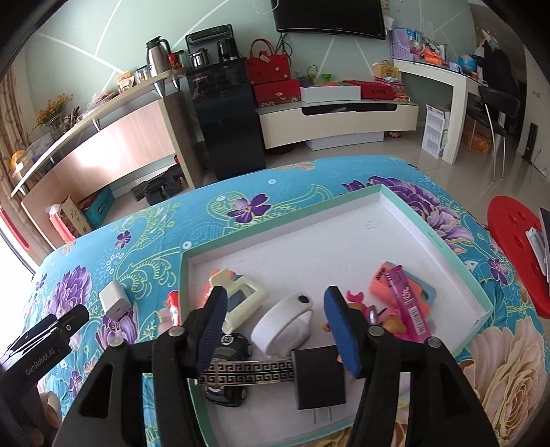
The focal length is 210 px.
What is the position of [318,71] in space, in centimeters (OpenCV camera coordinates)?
(33.0, -123.8, 119.3)

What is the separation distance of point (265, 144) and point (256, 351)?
4.045ft

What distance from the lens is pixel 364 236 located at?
0.811 feet

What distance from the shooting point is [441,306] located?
162 mm

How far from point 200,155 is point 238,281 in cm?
137.7

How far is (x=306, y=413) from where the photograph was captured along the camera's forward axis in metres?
0.130

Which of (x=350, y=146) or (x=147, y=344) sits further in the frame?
(x=350, y=146)

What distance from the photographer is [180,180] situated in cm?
129.5

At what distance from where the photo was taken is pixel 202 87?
2.772ft

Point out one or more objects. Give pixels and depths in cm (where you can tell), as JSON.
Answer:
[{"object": "pink toy dog", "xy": [371, 315]}, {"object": "patterned lighter", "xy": [246, 375], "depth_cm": 13.5}, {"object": "tray", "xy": [461, 265]}, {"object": "black plug adapter", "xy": [320, 377], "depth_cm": 13.0}, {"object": "orange block", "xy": [383, 287], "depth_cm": 17.6}, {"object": "black toy car", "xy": [227, 347], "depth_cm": 16.6}]

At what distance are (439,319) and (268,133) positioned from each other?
1.242m

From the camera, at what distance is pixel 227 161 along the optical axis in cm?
119.0

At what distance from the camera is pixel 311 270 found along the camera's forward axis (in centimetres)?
23.0

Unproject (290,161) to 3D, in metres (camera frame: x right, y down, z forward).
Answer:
(0.108, -0.486, 1.303)

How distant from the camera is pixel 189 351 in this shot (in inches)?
2.58

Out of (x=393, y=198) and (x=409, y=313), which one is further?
(x=393, y=198)

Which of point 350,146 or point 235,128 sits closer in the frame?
point 235,128

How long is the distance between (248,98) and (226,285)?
43.54 inches
